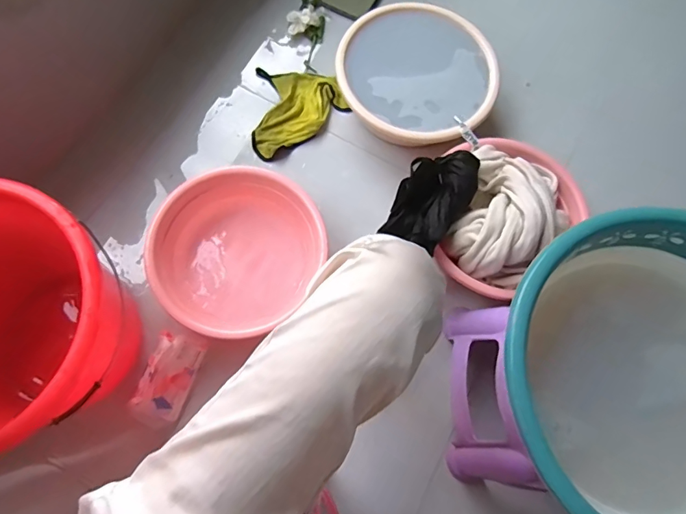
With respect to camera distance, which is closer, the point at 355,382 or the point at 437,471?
the point at 355,382

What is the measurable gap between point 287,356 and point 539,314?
35.6 cm

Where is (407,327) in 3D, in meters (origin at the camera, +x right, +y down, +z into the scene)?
(0.053, 0.058, 0.378)

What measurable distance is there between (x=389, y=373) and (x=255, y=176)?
541 mm

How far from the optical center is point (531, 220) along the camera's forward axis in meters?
0.75

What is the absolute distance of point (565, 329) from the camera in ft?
1.89

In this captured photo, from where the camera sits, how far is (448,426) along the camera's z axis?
81.5 cm

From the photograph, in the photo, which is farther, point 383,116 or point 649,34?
point 649,34

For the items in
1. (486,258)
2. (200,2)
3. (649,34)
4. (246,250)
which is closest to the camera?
(486,258)

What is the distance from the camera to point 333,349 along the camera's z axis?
367mm

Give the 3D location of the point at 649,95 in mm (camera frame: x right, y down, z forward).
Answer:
(1095, -581, 1655)

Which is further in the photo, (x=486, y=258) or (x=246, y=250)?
(x=246, y=250)

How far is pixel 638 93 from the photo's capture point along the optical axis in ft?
5.47

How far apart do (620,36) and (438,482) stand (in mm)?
1659

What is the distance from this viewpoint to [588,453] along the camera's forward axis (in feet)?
1.77

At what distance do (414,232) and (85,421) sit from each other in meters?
1.25

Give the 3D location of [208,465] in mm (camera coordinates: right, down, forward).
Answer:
(-113, 173, 368)

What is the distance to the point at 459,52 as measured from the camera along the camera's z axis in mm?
931

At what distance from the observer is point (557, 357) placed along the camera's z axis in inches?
22.42

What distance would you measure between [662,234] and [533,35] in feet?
4.77

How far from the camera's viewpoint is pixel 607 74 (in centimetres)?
168.7

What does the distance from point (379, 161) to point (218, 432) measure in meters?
0.71

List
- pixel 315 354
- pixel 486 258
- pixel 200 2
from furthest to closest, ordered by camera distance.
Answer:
1. pixel 200 2
2. pixel 486 258
3. pixel 315 354
